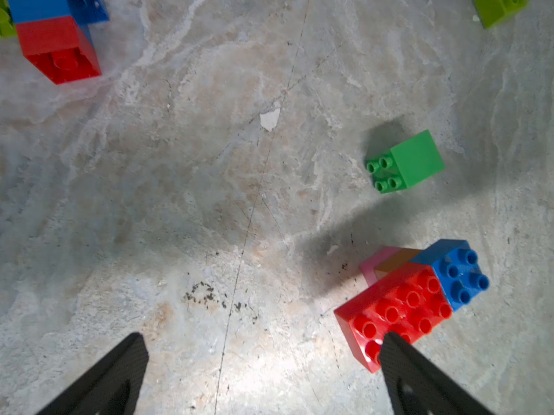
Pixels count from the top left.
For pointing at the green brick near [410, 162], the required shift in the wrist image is up.
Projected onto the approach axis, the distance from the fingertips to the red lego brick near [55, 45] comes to four inches.
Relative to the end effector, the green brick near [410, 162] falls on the right.
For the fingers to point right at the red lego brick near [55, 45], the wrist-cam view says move up.
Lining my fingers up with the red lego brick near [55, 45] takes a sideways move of five inches to the left.
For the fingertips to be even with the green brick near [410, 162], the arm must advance five inches.
